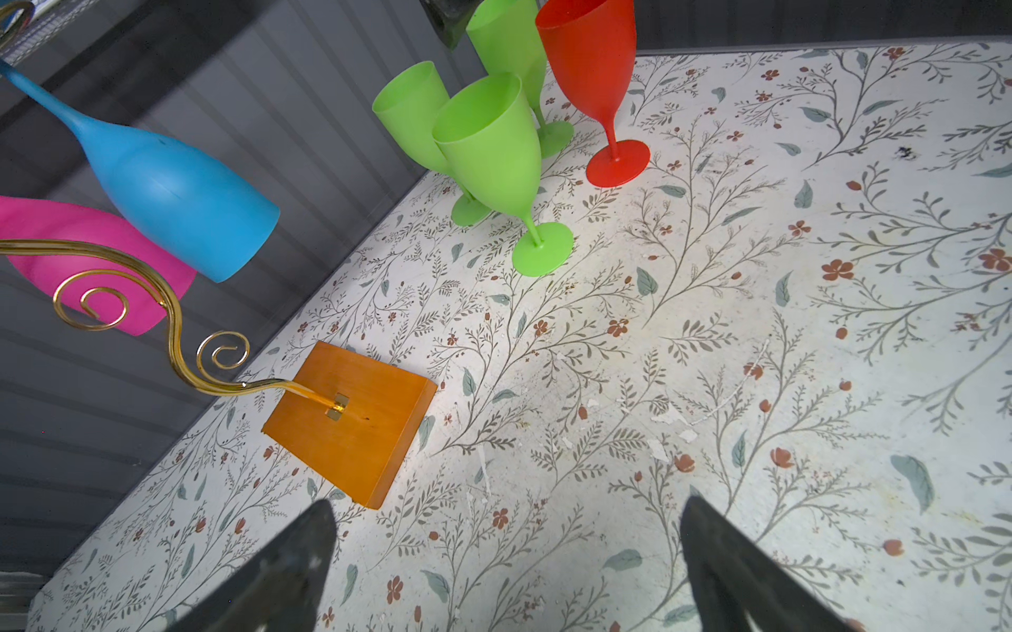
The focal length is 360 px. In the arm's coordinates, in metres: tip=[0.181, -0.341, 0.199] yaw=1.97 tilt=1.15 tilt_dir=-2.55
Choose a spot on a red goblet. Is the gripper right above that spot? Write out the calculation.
Red goblet: at (588, 29)
Going straight down, the gripper lands at: (622, 565)
Gap right in the image ≈ 0.065 m, after correcting for the viewing angle (in raw pixels, the point is left of the landing spot)
Gap up in the image ≈ 0.332 m
Image right, in the arm's axes = (cos(yaw), sin(yaw)) = (cos(1.97), sin(1.97)) = (-0.389, 0.921)
Image up, in the arm's axes = (-sin(yaw), cos(yaw)) = (-0.921, -0.389)
Move = gap right * image right + gap up * image up = 0.065 * (-0.389, 0.921) + 0.332 * (-0.921, -0.389) = (-0.331, -0.069) m
Target = tip + move = (0.181, -0.341) + (-0.331, -0.069) = (-0.150, -0.410) m
Distance to move = sqrt((-0.331)^2 + (-0.069)^2) = 0.338 m
Lined up (within 0.02 m)? 0.338 >= 0.02, so no
